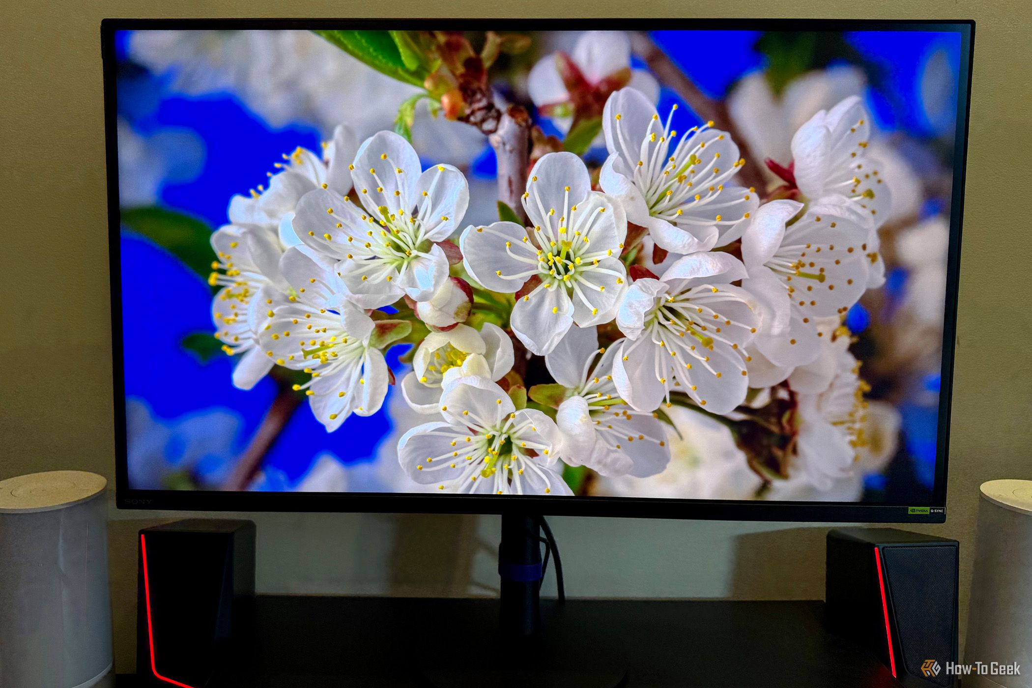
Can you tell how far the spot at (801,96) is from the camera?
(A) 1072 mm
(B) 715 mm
(B)
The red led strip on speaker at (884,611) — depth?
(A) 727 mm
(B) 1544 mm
(A)
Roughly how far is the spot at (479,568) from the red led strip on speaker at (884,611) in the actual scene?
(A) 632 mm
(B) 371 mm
(B)
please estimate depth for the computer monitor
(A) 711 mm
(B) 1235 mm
(A)
